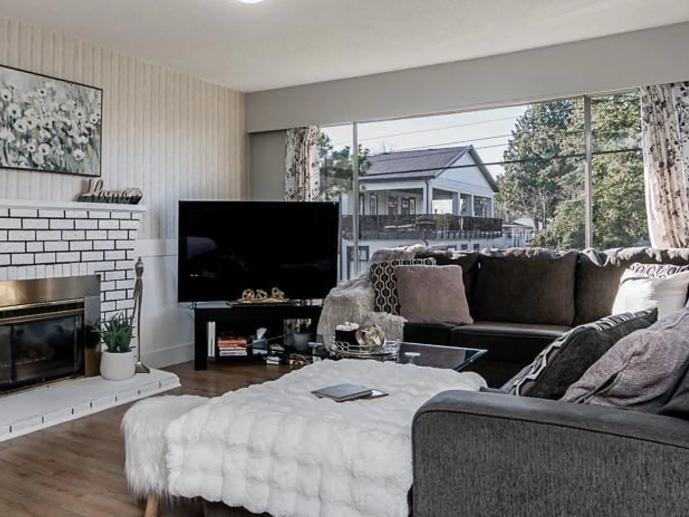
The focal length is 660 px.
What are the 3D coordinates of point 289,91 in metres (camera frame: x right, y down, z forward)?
(-0.54, -1.59, 6.20)

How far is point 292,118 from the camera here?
6.18 m

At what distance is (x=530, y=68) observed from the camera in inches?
209

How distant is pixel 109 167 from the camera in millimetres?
4668

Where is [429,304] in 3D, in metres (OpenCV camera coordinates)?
(0.55, 0.32, 4.86)

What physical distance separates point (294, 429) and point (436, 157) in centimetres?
421

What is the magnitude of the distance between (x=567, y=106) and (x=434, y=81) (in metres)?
1.01

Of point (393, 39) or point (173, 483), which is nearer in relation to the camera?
point (173, 483)

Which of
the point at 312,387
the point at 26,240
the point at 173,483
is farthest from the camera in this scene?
the point at 26,240

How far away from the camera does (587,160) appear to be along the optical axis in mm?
5324

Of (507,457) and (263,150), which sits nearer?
(507,457)

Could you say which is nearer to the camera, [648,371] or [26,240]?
[648,371]

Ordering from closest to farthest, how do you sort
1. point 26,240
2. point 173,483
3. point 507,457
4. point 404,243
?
point 507,457 → point 173,483 → point 26,240 → point 404,243

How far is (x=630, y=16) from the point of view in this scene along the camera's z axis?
4.61 meters

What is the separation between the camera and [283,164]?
20.8 feet

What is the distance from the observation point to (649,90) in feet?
16.4

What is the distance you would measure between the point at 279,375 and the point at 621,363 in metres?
3.26

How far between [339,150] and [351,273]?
1154mm

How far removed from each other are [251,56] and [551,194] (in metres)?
2.53

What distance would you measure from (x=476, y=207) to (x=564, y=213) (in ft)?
2.14

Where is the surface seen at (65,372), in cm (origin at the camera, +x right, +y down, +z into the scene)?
(-189, 78, 424)

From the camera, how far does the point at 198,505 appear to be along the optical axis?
2.57 m

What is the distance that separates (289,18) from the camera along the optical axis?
13.7ft
